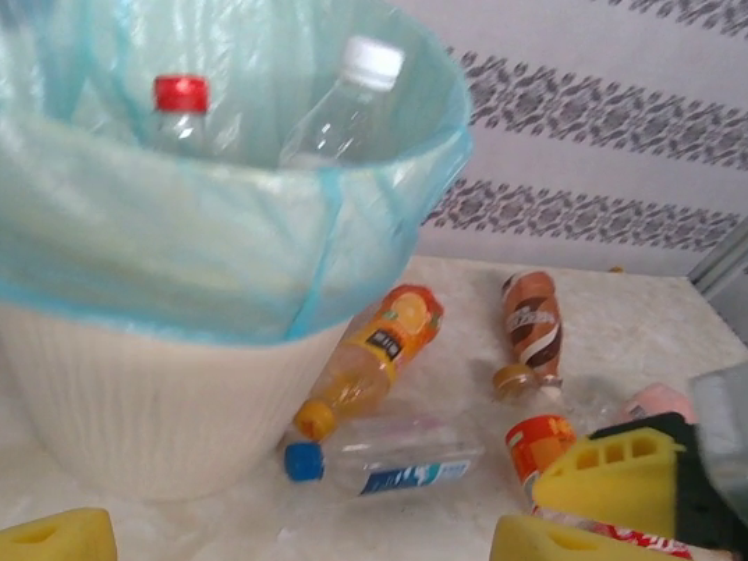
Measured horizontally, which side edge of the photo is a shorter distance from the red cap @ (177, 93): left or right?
Left
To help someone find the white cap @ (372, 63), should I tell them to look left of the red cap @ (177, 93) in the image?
No
